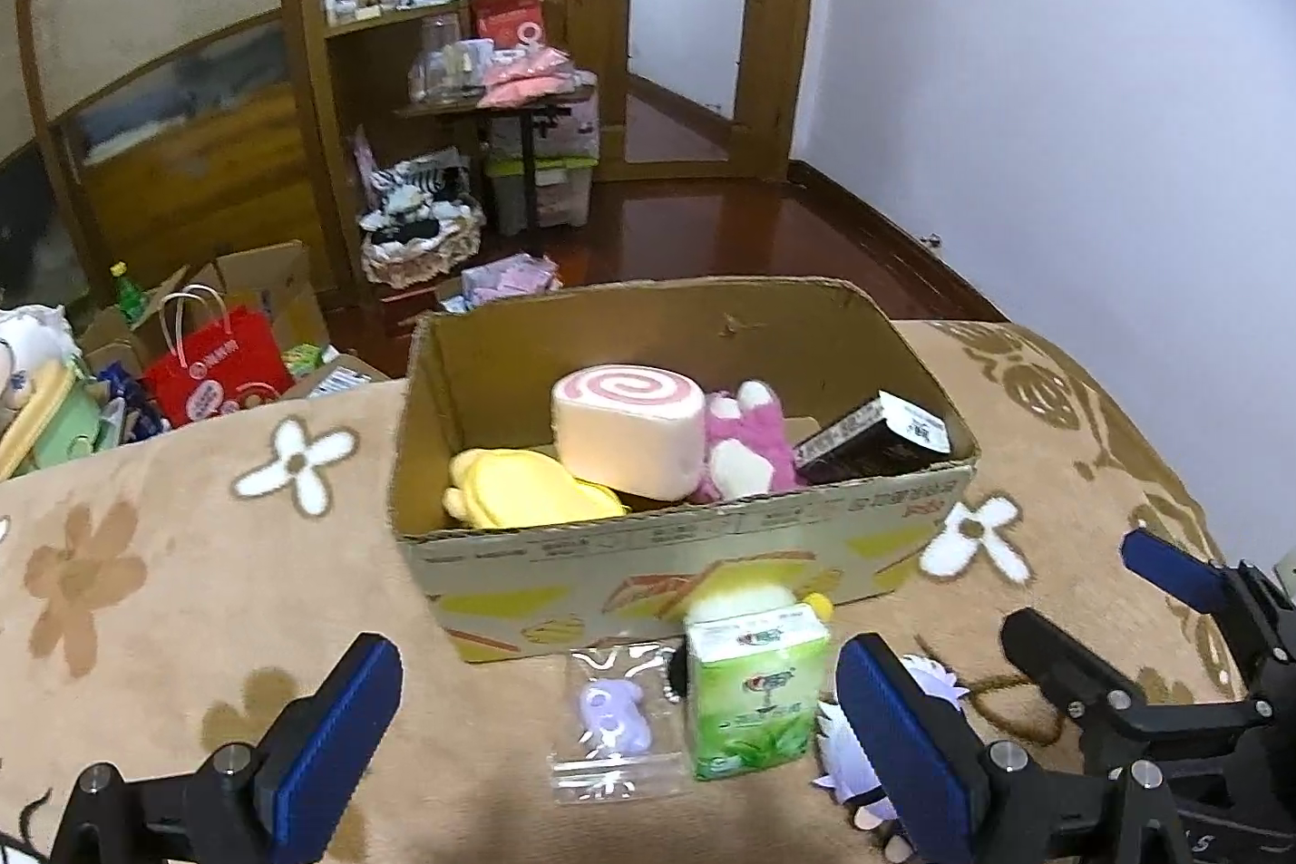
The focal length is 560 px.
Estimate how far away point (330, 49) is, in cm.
76.3
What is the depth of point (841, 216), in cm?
169.6
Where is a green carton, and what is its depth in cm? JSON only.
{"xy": [749, 688], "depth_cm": 19.5}
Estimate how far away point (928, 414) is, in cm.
22.7
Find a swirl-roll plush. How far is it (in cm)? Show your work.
Position in the image: (628, 426)
Edge pixels: (553, 433), (706, 433)
Apparent size = 706 − 553 = 153 px
True size ≈ 7.9 cm
Distance from the camera = focal length × true size / apparent size = 560 × 7.9 / 153 = 28.9 cm
